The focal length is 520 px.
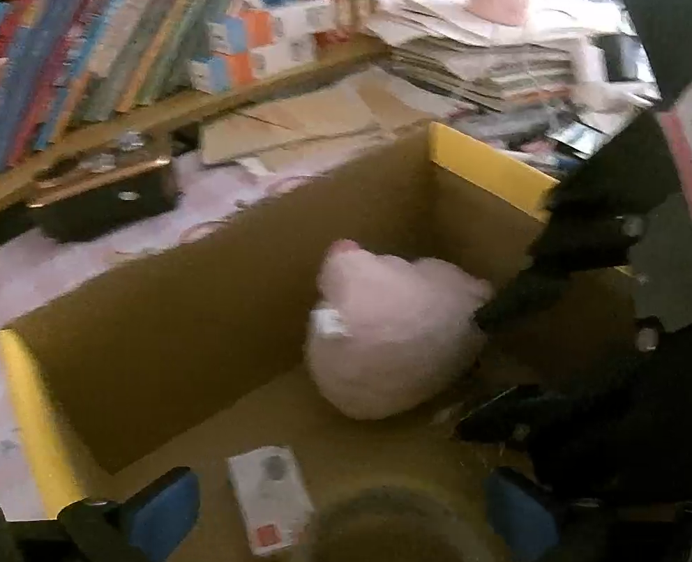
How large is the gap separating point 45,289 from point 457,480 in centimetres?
34.2

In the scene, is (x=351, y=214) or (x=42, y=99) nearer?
(x=351, y=214)

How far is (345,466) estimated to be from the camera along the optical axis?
244mm

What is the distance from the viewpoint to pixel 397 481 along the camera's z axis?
0.773ft

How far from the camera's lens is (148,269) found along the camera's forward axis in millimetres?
202

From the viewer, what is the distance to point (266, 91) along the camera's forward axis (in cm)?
57.5

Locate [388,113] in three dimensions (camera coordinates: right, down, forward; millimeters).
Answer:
(46, -181, 541)

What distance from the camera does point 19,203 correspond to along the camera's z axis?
1.497 ft

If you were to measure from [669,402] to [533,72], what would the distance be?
0.513 meters

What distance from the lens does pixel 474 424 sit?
207mm

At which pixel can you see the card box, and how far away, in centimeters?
(269, 501), 21.7 centimeters

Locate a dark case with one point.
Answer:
(102, 201)

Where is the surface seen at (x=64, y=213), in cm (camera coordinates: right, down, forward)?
(-23.6, -6.4, 39.5)

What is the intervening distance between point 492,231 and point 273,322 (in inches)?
4.81

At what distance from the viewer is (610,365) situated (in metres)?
0.140

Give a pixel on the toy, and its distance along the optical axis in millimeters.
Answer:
(395, 333), 222 millimeters

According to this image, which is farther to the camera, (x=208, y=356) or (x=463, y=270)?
(x=463, y=270)

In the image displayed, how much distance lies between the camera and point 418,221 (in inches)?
11.39

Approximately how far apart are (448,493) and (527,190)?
0.148 m

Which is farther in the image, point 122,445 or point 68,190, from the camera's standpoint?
point 68,190
